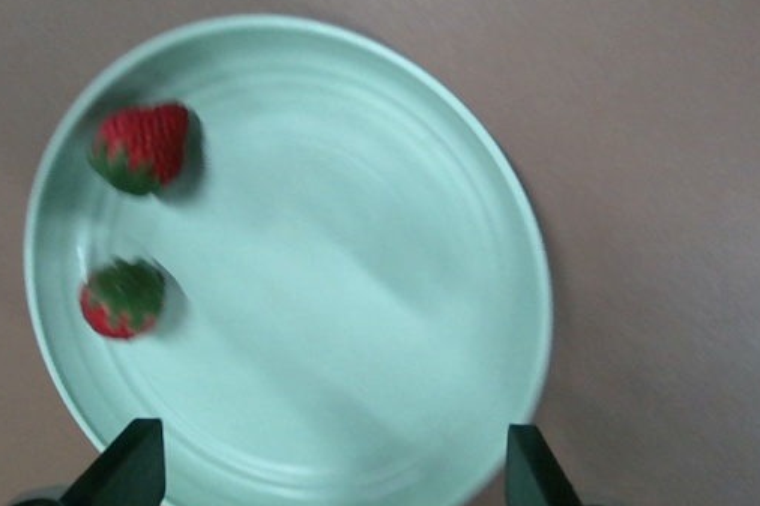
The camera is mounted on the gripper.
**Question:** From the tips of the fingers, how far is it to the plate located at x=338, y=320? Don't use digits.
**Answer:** Seven centimetres.

